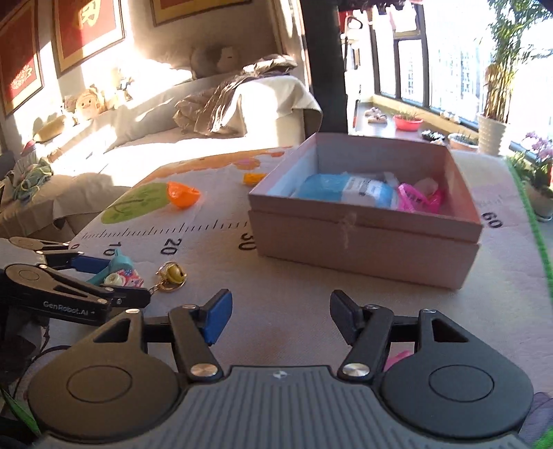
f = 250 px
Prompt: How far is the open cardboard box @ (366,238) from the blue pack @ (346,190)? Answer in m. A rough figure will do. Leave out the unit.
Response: 0.08

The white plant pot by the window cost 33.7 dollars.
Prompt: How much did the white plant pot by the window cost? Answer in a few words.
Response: 33.7 dollars

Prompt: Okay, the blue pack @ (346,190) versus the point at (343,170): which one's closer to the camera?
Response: blue pack @ (346,190)

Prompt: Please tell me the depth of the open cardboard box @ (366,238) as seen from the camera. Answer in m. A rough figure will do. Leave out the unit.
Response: 0.19

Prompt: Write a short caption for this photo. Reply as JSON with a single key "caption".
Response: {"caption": "Black robot grippers at a table with an open box of colourful items in a sunny room"}

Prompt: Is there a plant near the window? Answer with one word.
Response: Yes

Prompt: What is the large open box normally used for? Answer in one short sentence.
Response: It is used to hold or carry things.

